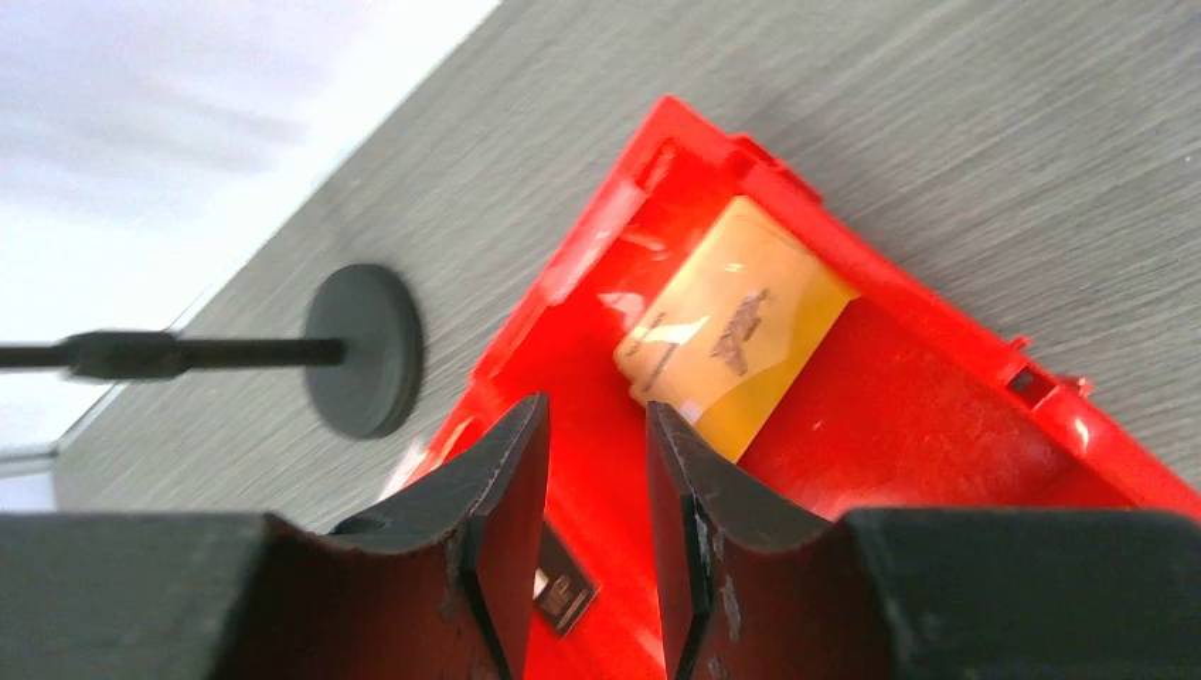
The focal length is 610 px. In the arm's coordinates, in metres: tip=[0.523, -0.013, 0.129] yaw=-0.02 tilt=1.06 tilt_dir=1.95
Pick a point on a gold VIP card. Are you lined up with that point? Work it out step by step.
Gold VIP card: pixel (723, 340)
Where the gripper would land, going straight down: (750, 398)
Gap right in the image ≈ -0.010 m
Gap up in the image ≈ 0.022 m
Image right, in the arm's axes = (cos(yaw), sin(yaw)) = (cos(-0.02), sin(-0.02)) = (1.000, -0.020)
Image up, in the arm's axes = (-sin(yaw), cos(yaw)) = (0.020, 1.000)
Move = gap right × image right + gap up × image up = -0.010 × (1.000, -0.020) + 0.022 × (0.020, 1.000) = (-0.010, 0.022) m
Target = tip + move = (0.523, -0.013) + (-0.010, 0.022) = (0.513, 0.009) m
Distance to move = √((-0.010)² + 0.022²) = 0.024 m
Lined up (within 0.02 m)? 0.024 ≥ 0.02, so no
